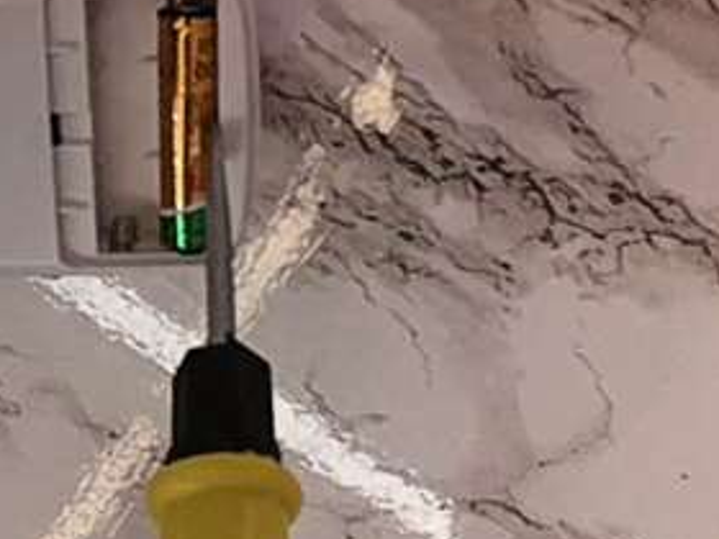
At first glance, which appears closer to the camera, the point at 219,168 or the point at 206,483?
the point at 206,483

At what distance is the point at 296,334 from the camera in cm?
19.4

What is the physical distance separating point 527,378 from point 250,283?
6.4cm

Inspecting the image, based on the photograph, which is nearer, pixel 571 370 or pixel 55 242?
pixel 55 242

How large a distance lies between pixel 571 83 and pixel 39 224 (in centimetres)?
10.6

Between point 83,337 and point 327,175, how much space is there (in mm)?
69

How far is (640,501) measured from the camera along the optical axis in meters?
0.20

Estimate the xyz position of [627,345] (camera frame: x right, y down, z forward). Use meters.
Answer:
(0.059, 0.016, 0.189)

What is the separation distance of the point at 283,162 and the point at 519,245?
0.05 m

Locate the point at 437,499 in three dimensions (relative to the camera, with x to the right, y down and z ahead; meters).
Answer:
(0.019, 0.053, 0.203)

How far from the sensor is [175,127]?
0.466 feet

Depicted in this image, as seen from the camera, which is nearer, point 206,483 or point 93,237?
point 206,483

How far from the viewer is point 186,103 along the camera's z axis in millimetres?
141

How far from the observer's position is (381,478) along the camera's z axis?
7.99 inches

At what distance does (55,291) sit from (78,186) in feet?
0.21

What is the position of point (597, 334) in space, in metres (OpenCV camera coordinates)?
(0.052, 0.014, 0.189)

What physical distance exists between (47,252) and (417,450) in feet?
0.32

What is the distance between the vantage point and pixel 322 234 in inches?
7.36

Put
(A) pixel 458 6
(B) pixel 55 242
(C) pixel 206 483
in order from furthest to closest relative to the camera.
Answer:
(A) pixel 458 6, (B) pixel 55 242, (C) pixel 206 483

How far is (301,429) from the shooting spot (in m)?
0.20

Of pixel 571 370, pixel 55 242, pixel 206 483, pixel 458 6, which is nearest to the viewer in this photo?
pixel 206 483

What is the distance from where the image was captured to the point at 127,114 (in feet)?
0.47

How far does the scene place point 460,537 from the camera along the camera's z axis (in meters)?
0.21
